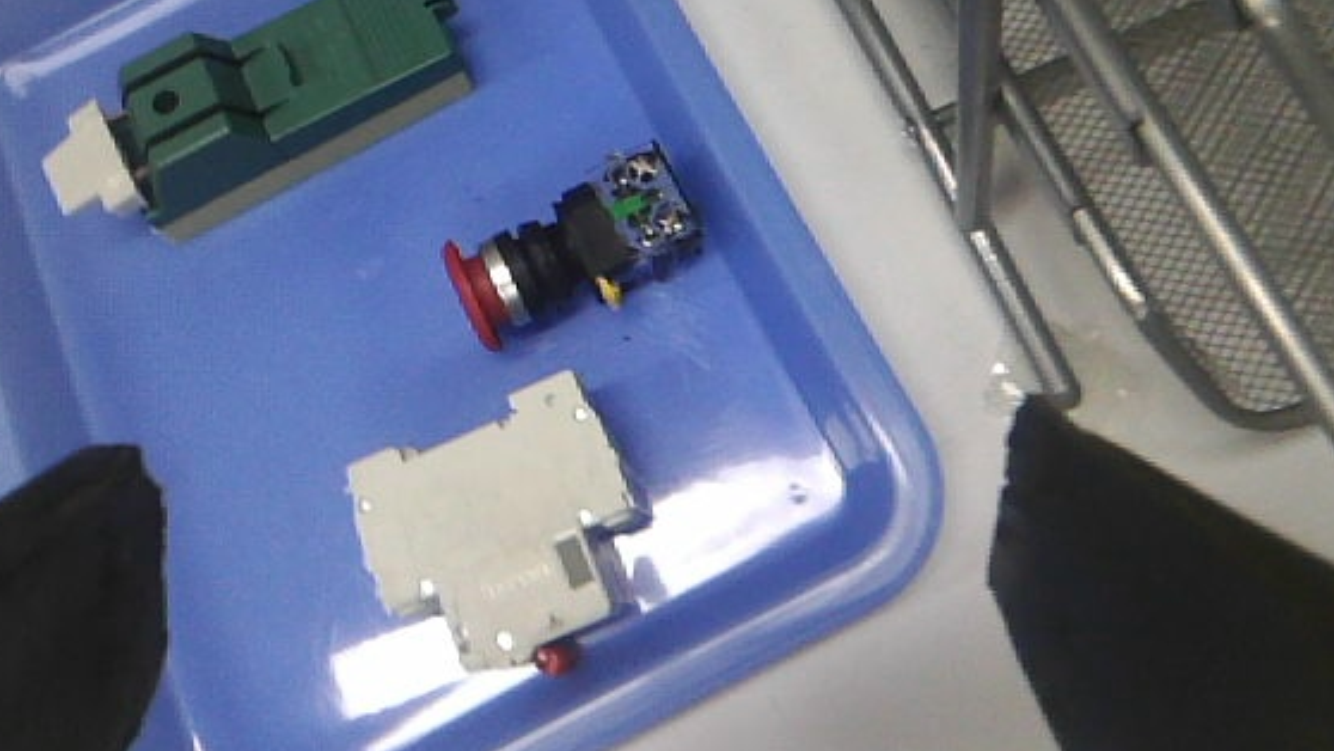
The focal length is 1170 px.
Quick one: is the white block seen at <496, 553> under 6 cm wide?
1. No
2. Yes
1
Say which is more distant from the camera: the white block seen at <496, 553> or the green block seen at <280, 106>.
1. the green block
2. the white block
1
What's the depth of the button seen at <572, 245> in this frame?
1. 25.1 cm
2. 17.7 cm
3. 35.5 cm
3
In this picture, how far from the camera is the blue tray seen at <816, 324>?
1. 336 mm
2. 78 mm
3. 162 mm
1
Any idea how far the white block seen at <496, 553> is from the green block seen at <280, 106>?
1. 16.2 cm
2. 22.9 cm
1
